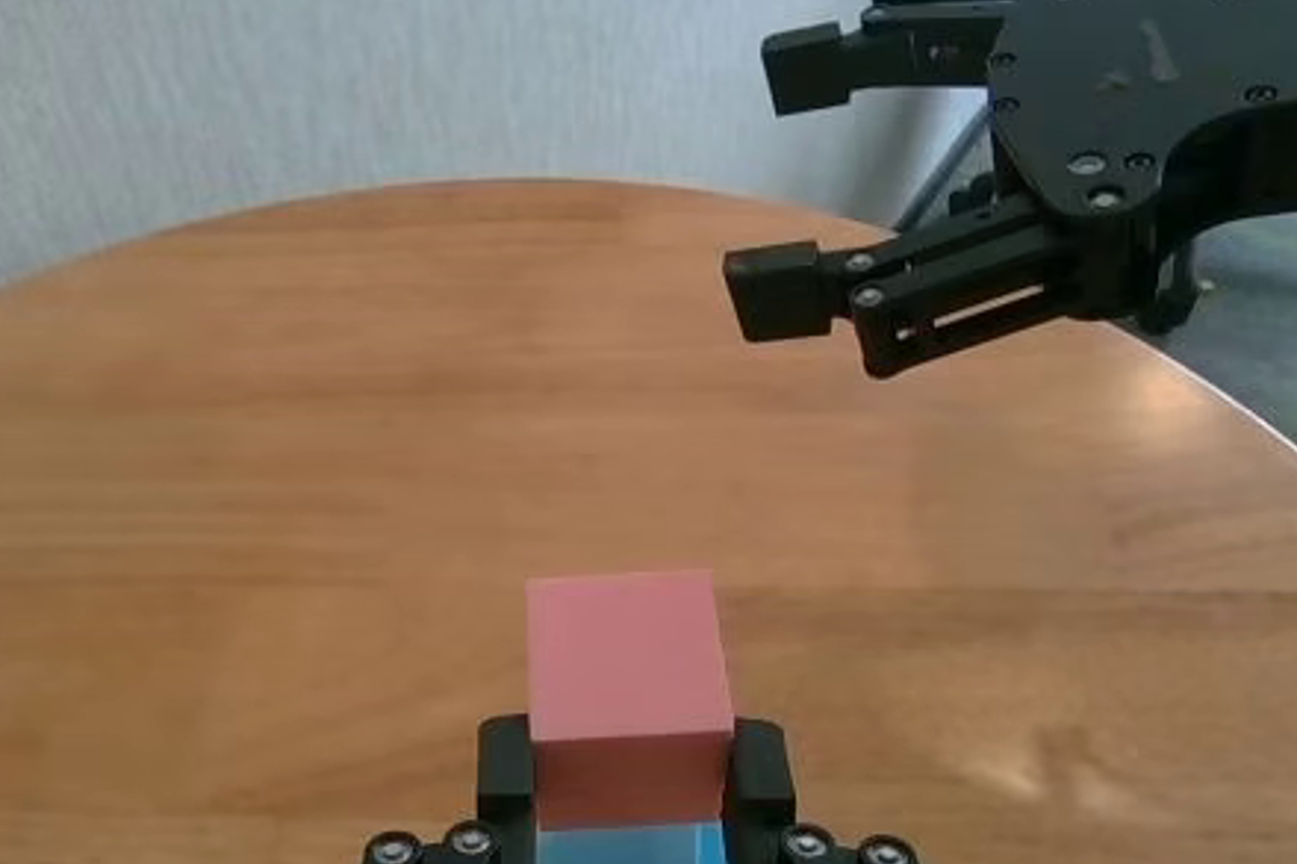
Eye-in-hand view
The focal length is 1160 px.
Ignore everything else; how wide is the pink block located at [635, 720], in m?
0.028m
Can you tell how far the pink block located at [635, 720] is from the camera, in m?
0.166m
